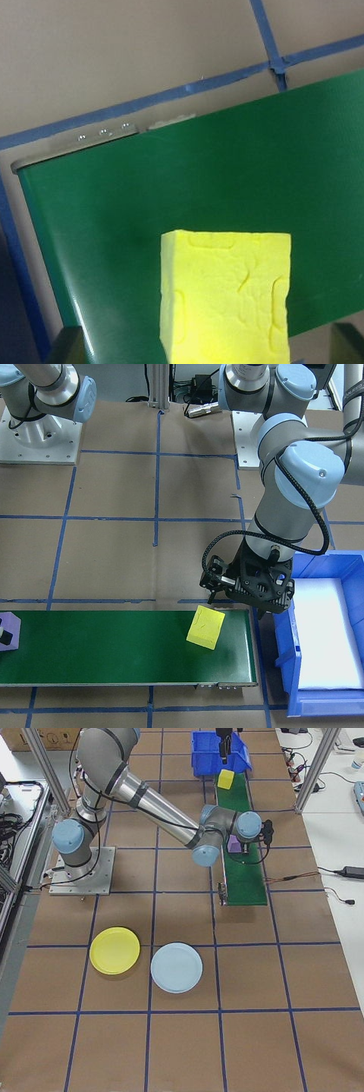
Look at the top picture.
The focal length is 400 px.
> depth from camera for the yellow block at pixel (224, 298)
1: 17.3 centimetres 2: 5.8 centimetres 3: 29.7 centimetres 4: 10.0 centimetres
1
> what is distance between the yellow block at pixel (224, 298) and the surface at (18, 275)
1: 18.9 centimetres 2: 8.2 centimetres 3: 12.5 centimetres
1
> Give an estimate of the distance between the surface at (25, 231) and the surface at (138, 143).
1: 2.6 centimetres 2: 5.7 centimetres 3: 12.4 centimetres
3
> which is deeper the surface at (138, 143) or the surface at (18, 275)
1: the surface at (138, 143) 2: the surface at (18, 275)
2
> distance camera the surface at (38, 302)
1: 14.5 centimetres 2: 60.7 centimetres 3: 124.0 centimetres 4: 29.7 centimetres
4
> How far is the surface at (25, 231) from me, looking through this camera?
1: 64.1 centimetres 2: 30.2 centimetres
2
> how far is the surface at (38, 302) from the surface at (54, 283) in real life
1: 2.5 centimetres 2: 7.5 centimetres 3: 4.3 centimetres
2
